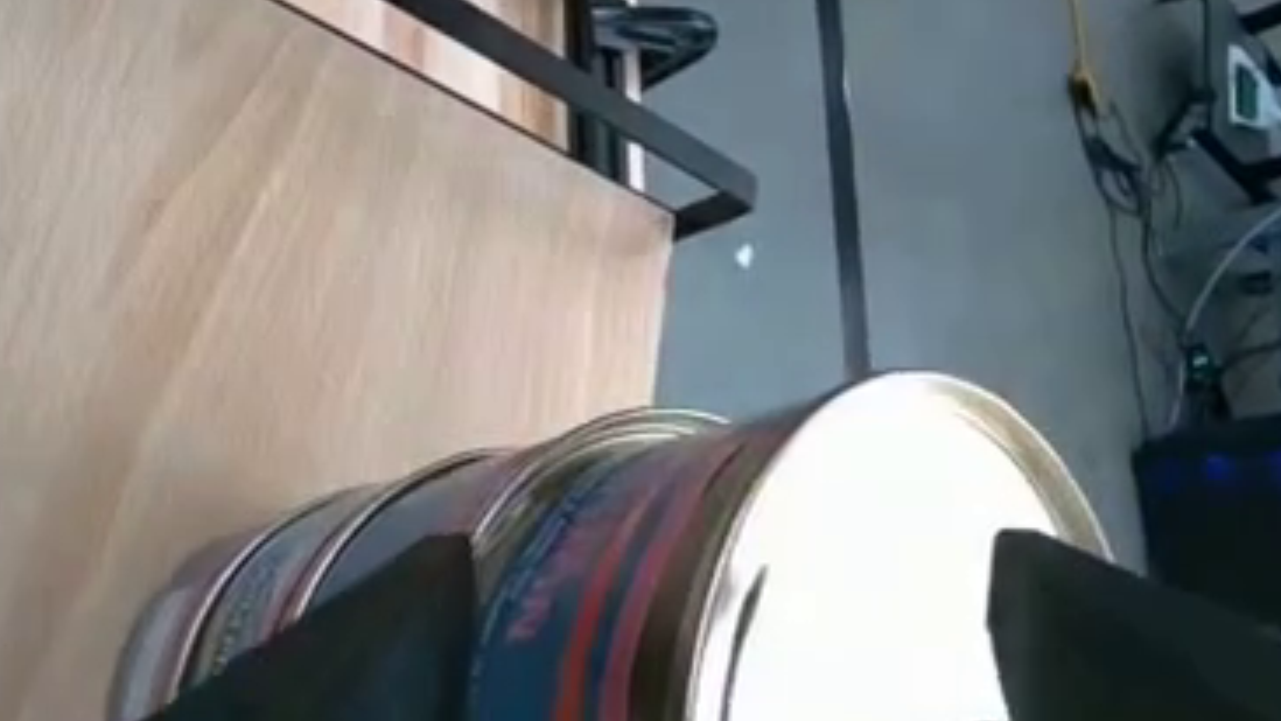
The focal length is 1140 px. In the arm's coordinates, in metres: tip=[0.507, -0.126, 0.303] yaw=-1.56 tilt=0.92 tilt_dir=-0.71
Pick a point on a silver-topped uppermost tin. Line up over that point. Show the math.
Silver-topped uppermost tin: pixel (883, 628)
Going straight down, the gripper lands at: (753, 576)
Error right in the picture ≈ 0.013 m
Error up in the picture ≈ -0.004 m
Picture right, in the arm's axes = (cos(yaw), sin(yaw)) = (cos(-1.56), sin(-1.56)) = (0.011, -1.000)
Picture up, in the arm's axes = (-sin(yaw), cos(yaw)) = (1.000, 0.011)
Move = error right × picture right + error up × picture up = 0.013 × (0.011, -1.000) + (-0.004) × (1.000, 0.011) = (-0.004, -0.013) m
Goal = tip + move = (0.507, -0.126) + (-0.004, -0.013) = (0.503, -0.139) m
Length of the move = √((-0.004)² + (-0.013)²) = 0.014 m
Lined up before moving (within 0.02 m)? 0.014 < 0.02, so yes
